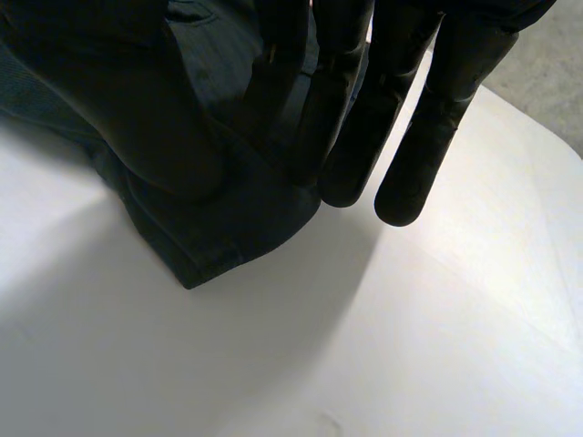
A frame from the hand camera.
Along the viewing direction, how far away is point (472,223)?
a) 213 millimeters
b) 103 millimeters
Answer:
a) 213 millimeters
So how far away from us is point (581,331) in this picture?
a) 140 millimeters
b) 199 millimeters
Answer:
b) 199 millimeters
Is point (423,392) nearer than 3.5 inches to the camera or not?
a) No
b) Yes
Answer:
a) No
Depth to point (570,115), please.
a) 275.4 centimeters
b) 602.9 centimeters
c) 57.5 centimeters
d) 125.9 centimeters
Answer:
c) 57.5 centimeters
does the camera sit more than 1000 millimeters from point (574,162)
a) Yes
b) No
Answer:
b) No
